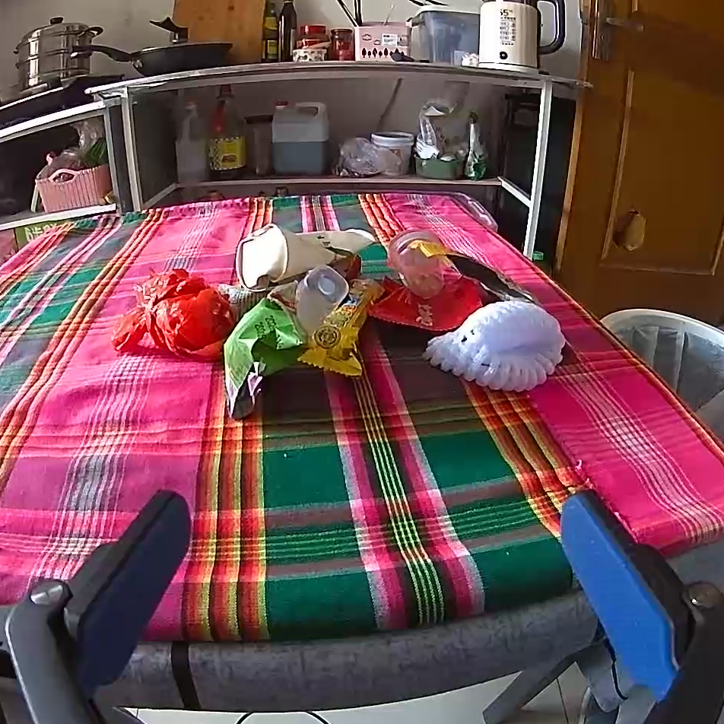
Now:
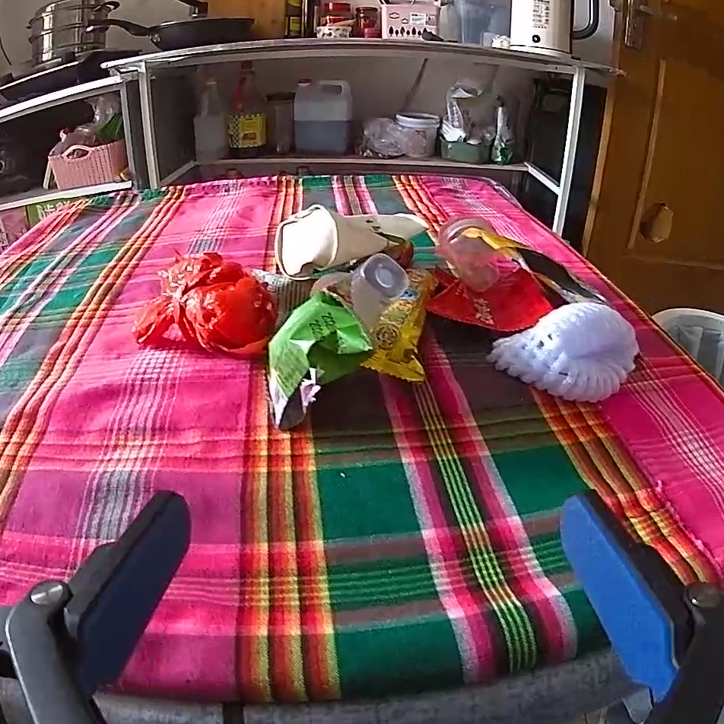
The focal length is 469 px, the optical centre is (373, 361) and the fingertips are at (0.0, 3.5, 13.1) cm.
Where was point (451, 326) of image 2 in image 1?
[393, 329]
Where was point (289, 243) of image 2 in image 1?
[247, 259]
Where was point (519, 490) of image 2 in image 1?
[443, 468]
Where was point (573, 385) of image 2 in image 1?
[496, 375]
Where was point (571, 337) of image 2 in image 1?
[493, 332]
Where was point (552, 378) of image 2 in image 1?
[475, 369]
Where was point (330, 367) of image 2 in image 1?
[271, 361]
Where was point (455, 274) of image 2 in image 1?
[405, 283]
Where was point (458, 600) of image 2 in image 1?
[376, 557]
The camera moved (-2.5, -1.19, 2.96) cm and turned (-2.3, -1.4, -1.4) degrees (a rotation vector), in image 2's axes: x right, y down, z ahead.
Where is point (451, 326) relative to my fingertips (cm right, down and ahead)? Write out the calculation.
Same point in image 1: (393, 329)
Lens distortion: small
Without the rotation = (393, 329) rotated by (2.3, 1.4, 1.4) degrees = (406, 311)
Disparity in x = 406 - 451 = -45 px
Pixels from centre = 406 - 373 = 33 px
Depth = (focal length * move right - pixels from centre * move ahead) / disparity = (469 * (-2.5) - 33 * 2.96) / (-45) = (-1172.5 - 97.68) / (-45) = -1270.18 / (-45) = 28.2 cm
Right of the camera = (x - centre x) * depth / focal length = (451 - 373) * 28.2 / 469 = 4.7 cm
Down from the camera = (y - centre y) * depth / focal length = (326 - 361) * 28.2 / 469 = -2.1 cm
Offset = (right, down, depth) - fingertips = (4.7, -2.1, 28.2) - (0.0, 3.5, 13.1) = (4.7, -5.6, 15.1) cm
Is that point where the fingertips would close? no
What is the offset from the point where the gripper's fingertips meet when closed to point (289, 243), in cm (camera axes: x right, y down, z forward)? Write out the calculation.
Same point in image 1: (247, 259)
Lens distortion: too large to triangulate
Depth by eye: about 27.3 cm
Right of the camera: about -5.1 cm
Down from the camera: about -7.1 cm
Offset = (right, down, depth) - fingertips = (-5.1, -7.1, 27.3) - (0.0, 3.5, 13.1) = (-5.1, -10.6, 14.2) cm
Is that point where the fingertips would close? no
